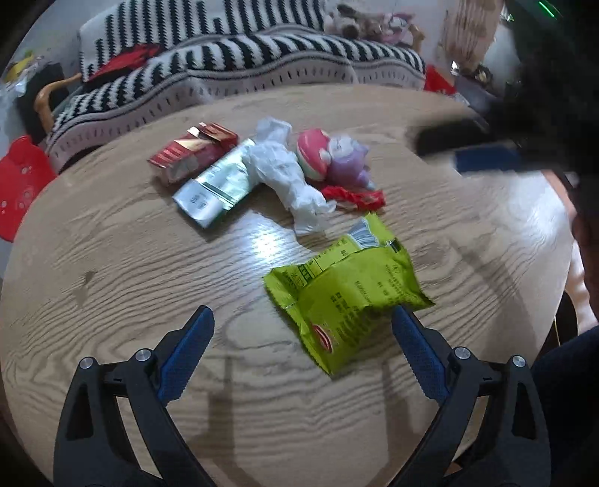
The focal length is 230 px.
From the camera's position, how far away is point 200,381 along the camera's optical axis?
0.12 m

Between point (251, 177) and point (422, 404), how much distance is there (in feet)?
0.74

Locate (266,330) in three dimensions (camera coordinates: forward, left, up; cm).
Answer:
(14.3, 2.3, -5.8)

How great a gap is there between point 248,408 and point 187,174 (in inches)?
8.31

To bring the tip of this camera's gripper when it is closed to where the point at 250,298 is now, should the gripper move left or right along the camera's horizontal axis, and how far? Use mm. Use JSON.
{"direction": "left", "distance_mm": 34}

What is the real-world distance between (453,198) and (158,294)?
0.31 m

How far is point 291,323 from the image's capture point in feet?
0.48

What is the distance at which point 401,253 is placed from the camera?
0.13m

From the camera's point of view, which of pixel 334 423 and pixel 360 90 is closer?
pixel 334 423

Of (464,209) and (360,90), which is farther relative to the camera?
(360,90)

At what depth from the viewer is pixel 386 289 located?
115 mm

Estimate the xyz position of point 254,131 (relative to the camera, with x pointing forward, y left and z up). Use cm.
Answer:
(26.7, 6.0, 14.3)

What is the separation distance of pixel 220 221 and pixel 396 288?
14.8cm

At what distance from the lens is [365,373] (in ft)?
0.42

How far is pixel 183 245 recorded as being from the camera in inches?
6.89

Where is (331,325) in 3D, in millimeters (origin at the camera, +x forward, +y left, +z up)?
(120, -17, -46)

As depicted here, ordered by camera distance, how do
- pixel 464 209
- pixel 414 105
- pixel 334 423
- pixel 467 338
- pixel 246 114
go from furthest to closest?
pixel 414 105 > pixel 246 114 > pixel 464 209 > pixel 467 338 > pixel 334 423

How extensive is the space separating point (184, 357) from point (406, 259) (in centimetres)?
12.9

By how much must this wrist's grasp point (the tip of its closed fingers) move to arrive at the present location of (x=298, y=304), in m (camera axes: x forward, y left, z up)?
(0.010, 0.001, -0.003)

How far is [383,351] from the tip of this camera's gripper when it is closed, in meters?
0.07

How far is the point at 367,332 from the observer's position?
0.385 ft

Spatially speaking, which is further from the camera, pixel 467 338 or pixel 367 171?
pixel 367 171

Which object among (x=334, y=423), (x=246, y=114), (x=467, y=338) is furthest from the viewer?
(x=246, y=114)

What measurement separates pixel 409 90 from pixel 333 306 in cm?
57.6

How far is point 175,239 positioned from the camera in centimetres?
17.8

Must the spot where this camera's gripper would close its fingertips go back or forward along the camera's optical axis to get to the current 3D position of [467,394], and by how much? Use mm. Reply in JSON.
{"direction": "back", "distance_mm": 85}

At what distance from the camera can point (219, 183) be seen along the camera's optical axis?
193mm
